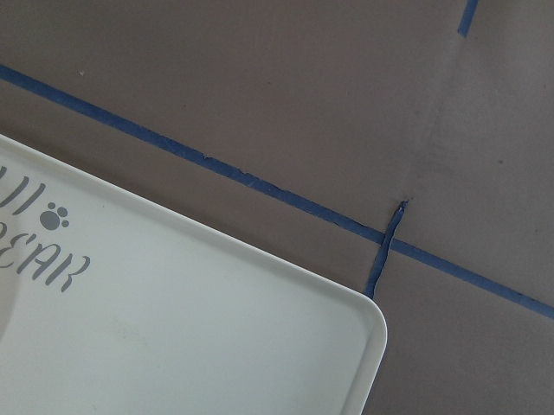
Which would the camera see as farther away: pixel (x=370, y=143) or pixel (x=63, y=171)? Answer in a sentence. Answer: Depth comparison of pixel (x=370, y=143) and pixel (x=63, y=171): the farther is pixel (x=370, y=143).
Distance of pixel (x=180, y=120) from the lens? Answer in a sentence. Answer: Measured from the camera, pixel (x=180, y=120) is 315 millimetres away.
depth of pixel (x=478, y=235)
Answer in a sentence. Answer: The scene depth at pixel (x=478, y=235) is 359 millimetres.
